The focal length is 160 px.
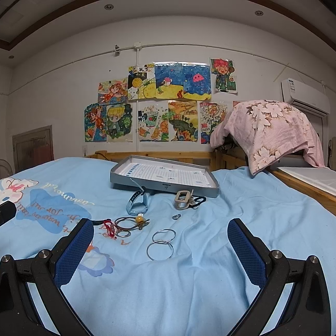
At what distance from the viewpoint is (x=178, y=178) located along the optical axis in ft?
1.939

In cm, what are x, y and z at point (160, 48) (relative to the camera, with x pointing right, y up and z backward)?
(-5.6, 114.1, -120.9)

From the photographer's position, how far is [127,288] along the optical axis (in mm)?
155

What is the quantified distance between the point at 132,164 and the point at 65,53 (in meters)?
1.787

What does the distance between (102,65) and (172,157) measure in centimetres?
116.7

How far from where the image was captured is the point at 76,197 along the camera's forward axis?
403mm

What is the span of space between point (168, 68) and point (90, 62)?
0.819 metres

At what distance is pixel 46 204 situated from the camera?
0.322 meters

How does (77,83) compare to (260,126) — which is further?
(77,83)

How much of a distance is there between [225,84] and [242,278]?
1.489 metres

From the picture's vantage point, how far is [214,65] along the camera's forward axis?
1.222m

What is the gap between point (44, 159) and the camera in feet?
4.813

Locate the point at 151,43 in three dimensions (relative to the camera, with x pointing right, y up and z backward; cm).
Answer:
(-13.8, 122.1, -119.4)

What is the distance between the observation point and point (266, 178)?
491mm

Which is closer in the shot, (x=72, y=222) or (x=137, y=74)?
(x=72, y=222)

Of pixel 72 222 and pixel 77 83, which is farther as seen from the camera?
pixel 77 83

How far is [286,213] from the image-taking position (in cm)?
26.5
